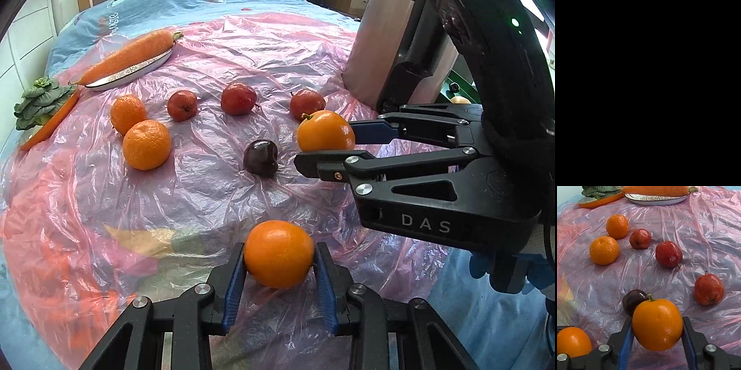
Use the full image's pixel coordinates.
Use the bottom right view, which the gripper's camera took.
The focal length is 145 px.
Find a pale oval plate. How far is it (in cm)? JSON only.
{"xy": [656, 200], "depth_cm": 32.3}
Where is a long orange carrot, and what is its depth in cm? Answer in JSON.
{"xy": [656, 189], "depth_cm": 32.3}
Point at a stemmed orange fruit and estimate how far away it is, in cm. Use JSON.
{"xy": [658, 324], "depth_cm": 9.5}
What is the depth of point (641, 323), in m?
0.099
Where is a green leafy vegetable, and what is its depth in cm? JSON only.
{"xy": [600, 186], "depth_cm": 35.4}
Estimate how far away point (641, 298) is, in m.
0.147
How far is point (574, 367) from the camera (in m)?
0.062
